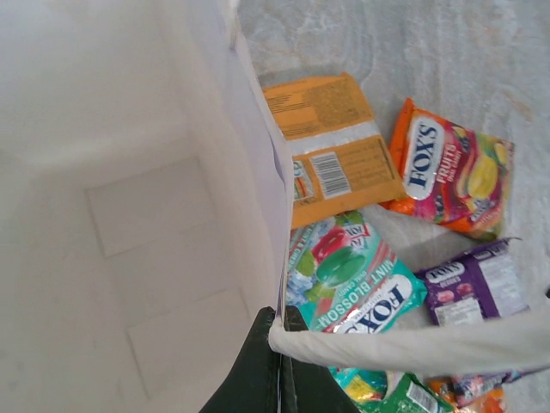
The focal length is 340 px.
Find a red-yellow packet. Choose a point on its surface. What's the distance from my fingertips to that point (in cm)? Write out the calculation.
Where the fingertips would meet: pixel (278, 324), depth ~ 9.6 cm
Red-yellow packet: pixel (455, 168), depth ~ 37.9 cm
Ahead = object depth - fingertip depth = 37.9 - 9.6 = 28.3 cm
Right of the fingertips ~ 20.5 cm
Down from the fingertips ~ -7.8 cm
Straight-line distance = sqrt(ahead**2 + right**2 + down**2) = sqrt(28.3**2 + 20.5**2 + (-7.8)**2) = 35.8 cm
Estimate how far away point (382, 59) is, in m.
0.41
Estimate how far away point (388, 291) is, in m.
0.33
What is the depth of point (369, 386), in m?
0.32
